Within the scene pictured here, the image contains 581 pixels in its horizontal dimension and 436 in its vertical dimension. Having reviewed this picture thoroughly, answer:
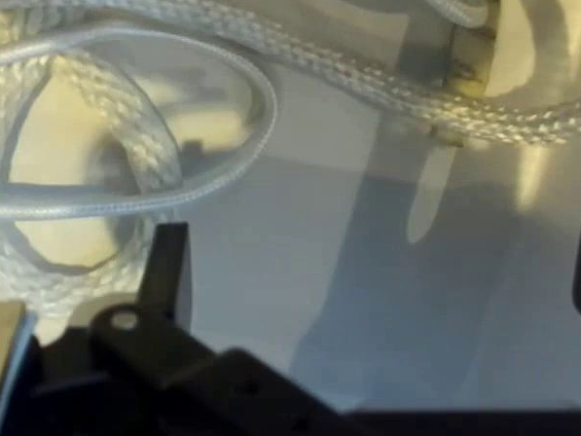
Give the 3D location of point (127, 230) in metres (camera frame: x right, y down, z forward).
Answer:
(-0.065, 0.005, 0.281)

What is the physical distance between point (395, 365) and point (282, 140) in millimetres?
114

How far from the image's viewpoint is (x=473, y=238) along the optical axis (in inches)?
12.16

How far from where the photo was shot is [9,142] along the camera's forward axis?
0.871 feet

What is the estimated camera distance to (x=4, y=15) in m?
0.250

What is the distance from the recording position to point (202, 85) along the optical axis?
10.63 inches

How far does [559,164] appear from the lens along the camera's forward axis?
0.974 feet

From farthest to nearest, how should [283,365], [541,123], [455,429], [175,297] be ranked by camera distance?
[283,365]
[541,123]
[175,297]
[455,429]

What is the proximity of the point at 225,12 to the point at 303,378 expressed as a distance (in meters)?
0.160

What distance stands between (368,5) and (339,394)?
6.58 inches

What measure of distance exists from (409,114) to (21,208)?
0.500ft

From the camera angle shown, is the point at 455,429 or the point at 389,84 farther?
the point at 389,84

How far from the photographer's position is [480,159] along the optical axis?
298mm

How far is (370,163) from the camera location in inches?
11.47

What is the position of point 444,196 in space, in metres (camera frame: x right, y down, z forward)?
(0.064, -0.009, 0.301)

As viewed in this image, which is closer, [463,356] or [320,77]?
[320,77]

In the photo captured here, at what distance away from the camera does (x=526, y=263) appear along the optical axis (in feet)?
1.009

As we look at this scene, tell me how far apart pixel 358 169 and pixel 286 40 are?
62 mm

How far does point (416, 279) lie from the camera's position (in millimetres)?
311

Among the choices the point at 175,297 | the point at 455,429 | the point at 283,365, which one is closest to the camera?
the point at 455,429

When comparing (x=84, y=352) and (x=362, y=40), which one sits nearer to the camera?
(x=84, y=352)

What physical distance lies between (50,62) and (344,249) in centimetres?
13.9

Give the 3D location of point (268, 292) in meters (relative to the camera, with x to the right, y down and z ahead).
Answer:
(-0.010, 0.031, 0.301)
